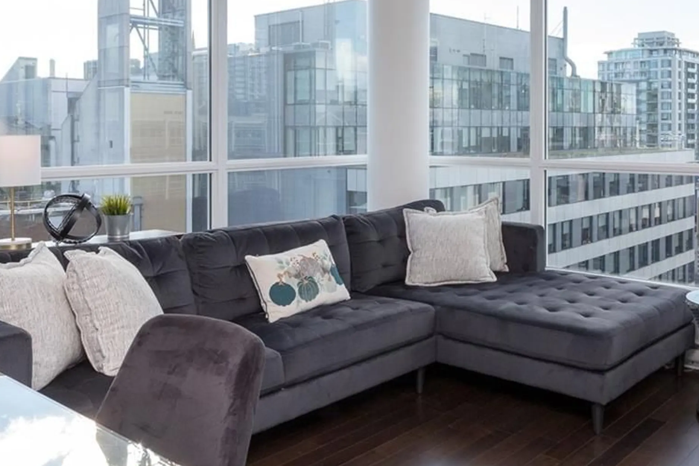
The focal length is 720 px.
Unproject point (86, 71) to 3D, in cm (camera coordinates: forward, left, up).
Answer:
(387, 131, 83)

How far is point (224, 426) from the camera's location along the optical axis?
158cm

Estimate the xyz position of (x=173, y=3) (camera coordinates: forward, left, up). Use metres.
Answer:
(4.21, 0.97, 1.30)

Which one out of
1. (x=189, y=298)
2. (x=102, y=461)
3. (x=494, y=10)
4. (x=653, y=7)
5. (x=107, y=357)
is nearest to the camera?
(x=102, y=461)

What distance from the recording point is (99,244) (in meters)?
3.34

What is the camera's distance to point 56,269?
9.44 feet

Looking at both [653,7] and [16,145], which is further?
[653,7]

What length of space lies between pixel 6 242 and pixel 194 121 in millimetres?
1426

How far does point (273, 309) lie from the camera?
11.5 ft

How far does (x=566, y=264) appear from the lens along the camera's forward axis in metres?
4.58

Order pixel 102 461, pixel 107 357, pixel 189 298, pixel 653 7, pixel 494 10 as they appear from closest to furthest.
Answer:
pixel 102 461, pixel 107 357, pixel 189 298, pixel 653 7, pixel 494 10

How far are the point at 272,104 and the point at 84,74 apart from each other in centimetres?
120

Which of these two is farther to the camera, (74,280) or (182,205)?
(182,205)

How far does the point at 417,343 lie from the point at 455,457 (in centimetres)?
77

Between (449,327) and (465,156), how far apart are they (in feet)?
5.70

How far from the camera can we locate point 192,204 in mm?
4386

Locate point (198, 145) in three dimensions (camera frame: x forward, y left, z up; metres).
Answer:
(4.39, 0.86, 0.52)

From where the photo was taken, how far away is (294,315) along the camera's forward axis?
3.50m

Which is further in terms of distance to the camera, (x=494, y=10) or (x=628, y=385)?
(x=494, y=10)

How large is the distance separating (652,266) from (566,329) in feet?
4.48

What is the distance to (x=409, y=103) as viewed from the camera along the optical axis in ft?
15.7

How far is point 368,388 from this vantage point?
11.3 feet

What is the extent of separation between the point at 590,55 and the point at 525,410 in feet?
7.56
